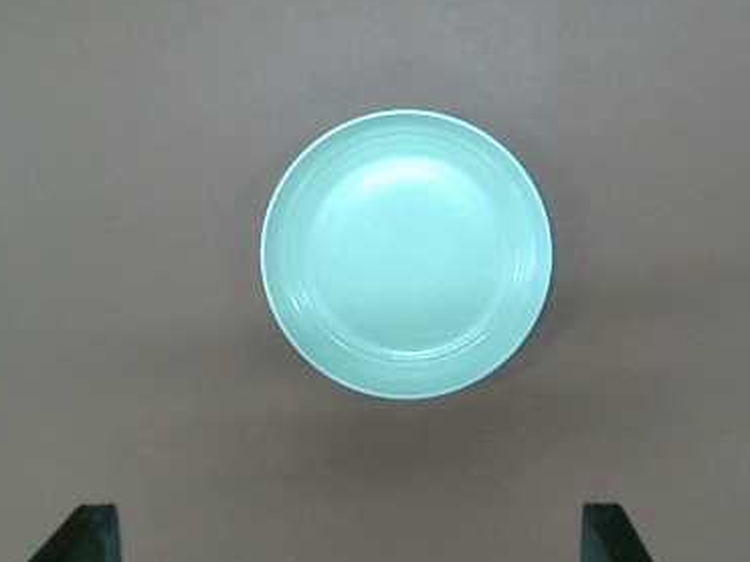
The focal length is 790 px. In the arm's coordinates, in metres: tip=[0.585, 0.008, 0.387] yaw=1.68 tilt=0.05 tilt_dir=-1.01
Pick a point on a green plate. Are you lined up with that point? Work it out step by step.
Green plate: at (407, 245)
Going straight down, the gripper lands at: (412, 254)
Gap right in the picture ≈ -0.003 m
Gap up in the picture ≈ 0.005 m
Picture right, in the arm's axes = (cos(yaw), sin(yaw)) = (cos(1.68), sin(1.68)) = (-0.109, 0.994)
Picture up, in the arm's axes = (-sin(yaw), cos(yaw)) = (-0.994, -0.109)
Move = gap right × picture right + gap up × picture up = -0.003 × (-0.109, 0.994) + 0.005 × (-0.994, -0.109) = (-0.005, -0.004) m
Target = tip + move = (0.585, 0.008) + (-0.005, -0.004) = (0.580, 0.004) m
Distance to move = √((-0.005)² + (-0.004)²) = 0.006 m
Lined up (within 0.02 m)? 0.006 < 0.02, so yes
